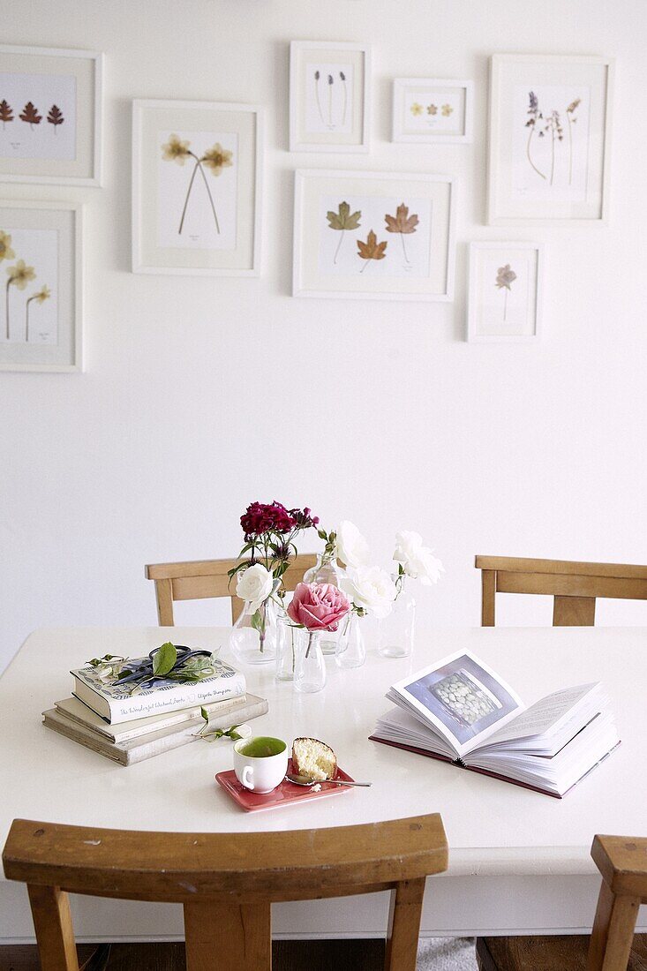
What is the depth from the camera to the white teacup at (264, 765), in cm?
106.7
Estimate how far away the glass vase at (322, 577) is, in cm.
146.0
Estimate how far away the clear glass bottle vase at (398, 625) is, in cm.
158.5
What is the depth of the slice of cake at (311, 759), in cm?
111.0
